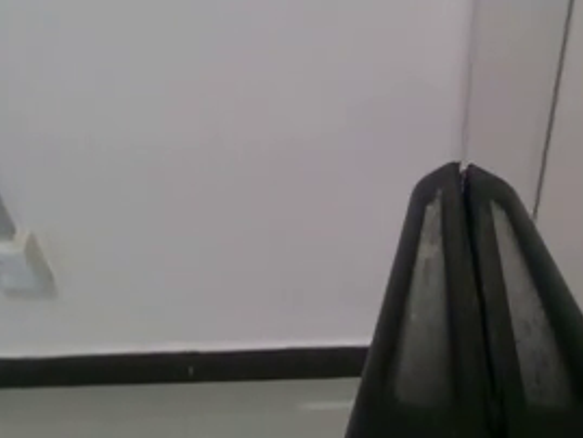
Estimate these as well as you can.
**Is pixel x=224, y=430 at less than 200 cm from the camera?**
Yep.

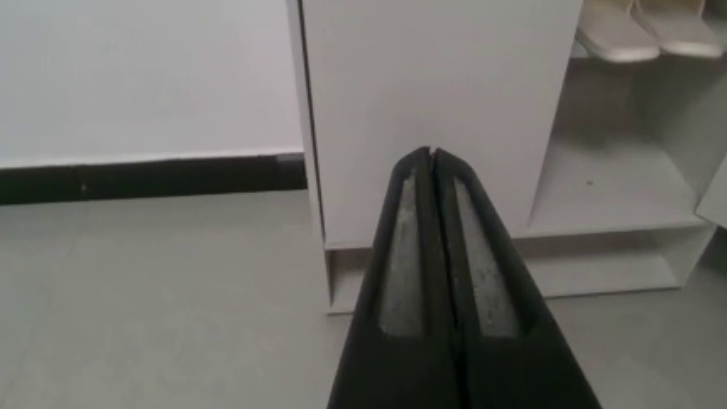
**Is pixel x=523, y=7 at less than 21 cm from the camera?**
Nope.

